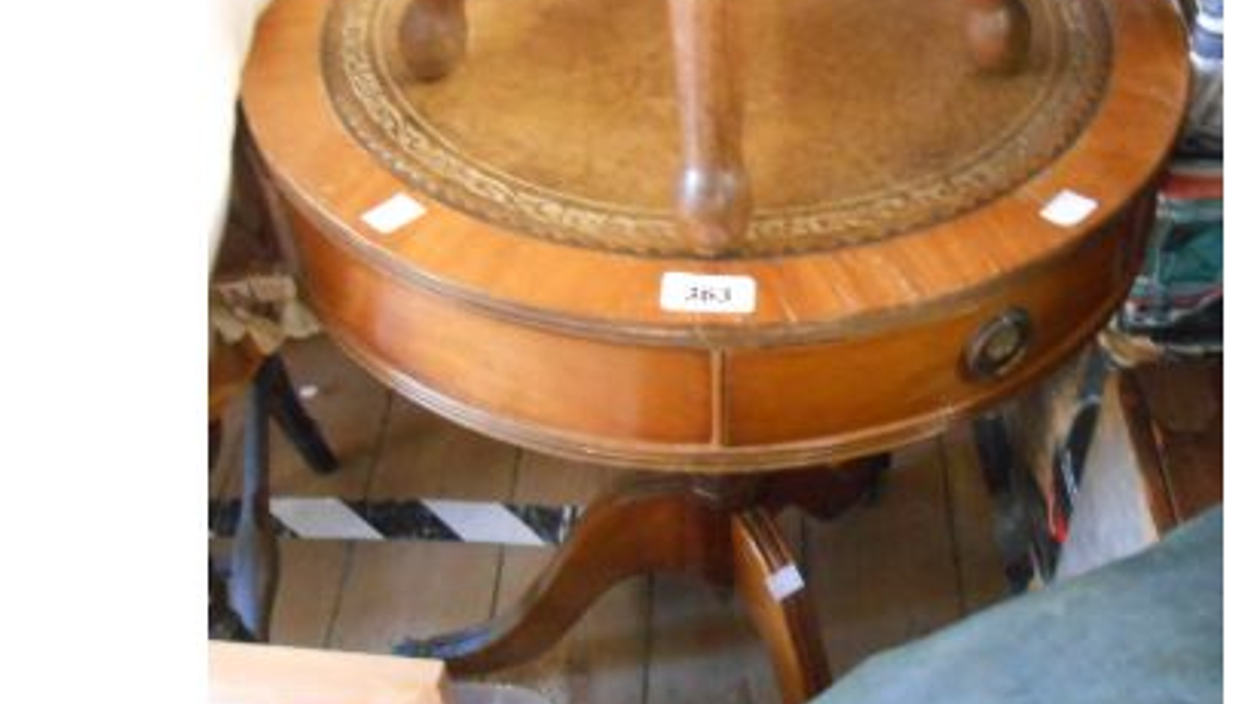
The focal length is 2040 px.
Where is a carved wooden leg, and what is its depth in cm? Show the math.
Position in the image: (594, 570)
Edges: (399, 653), (717, 503)
Span in pixels = sqrt((717 - 399)^2 + (653 - 503)^2) = 352 px
Physical span: about 27.6 cm
Distance from the camera = focal length * physical span / span in pixels = 2040 * 27.6 / 352 = 160.0 cm
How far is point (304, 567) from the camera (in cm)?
180.5
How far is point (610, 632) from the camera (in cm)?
175.9
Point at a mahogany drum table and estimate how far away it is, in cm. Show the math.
Position in the image: (833, 151)
Edges: (292, 224), (1163, 151)
Span in pixels = sqrt((1163 - 292)^2 + (224 - 151)^2) = 874 px
Physical span: about 50.6 cm
Distance from the camera = focal length * physical span / span in pixels = 2040 * 50.6 / 874 = 118.1 cm
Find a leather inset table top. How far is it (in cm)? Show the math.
Position in the image: (805, 59)
Edges: (328, 65), (1105, 59)
Span in pixels = sqrt((1105 - 328)^2 + (65 - 59)^2) = 777 px
Physical span: about 46.8 cm
Distance from the camera = focal length * physical span / span in pixels = 2040 * 46.8 / 777 = 122.9 cm
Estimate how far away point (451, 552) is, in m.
1.82
